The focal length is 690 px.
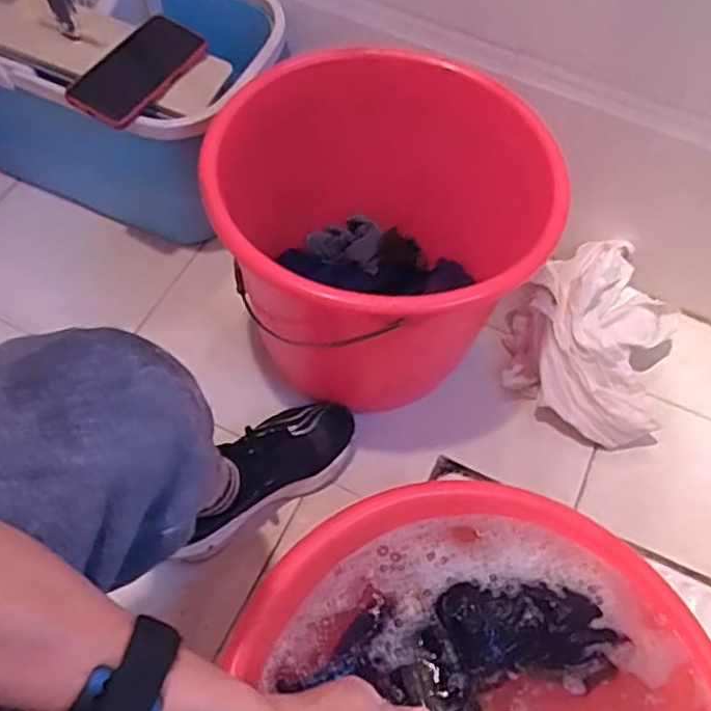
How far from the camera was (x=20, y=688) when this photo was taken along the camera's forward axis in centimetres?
29.8

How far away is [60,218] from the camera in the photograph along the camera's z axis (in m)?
1.04

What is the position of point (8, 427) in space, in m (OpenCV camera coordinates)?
(-0.167, 0.035, 0.333)

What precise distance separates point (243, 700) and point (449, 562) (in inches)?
15.48

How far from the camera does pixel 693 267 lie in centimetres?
96.1

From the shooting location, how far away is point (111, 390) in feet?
1.12

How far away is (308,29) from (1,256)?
54.8 cm

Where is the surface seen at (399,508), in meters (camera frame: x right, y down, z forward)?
(0.044, 0.153, 0.691)

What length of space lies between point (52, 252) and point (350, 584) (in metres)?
0.68

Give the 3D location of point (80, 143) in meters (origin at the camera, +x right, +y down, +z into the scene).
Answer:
(-0.349, -0.269, 0.877)

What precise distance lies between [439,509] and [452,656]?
138 mm

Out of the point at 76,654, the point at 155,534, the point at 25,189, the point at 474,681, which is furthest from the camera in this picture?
the point at 25,189

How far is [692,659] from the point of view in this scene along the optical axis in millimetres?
648

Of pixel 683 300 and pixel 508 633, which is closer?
pixel 508 633

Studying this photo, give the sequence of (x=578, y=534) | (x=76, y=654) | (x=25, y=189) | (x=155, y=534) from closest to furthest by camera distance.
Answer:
1. (x=76, y=654)
2. (x=155, y=534)
3. (x=578, y=534)
4. (x=25, y=189)

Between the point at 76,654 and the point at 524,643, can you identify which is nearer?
the point at 76,654

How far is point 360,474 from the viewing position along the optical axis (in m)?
0.86

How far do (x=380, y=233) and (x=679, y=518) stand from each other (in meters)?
0.53

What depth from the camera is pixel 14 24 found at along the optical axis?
2.693 feet

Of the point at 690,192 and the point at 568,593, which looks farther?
the point at 690,192

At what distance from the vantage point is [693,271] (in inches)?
38.02

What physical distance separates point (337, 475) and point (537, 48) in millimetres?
570

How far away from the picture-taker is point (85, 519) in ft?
1.12
